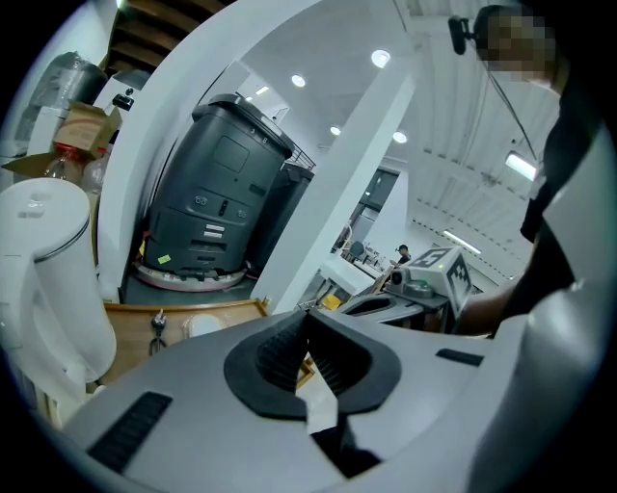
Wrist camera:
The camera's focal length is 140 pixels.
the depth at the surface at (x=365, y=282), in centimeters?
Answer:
113.5
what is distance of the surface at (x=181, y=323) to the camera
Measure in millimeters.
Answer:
246
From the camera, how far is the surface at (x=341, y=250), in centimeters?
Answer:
133.6
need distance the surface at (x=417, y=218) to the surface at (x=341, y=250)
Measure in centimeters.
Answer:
473.5
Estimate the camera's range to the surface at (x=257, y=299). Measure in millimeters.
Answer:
458
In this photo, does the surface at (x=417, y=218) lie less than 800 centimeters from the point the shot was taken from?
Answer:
yes
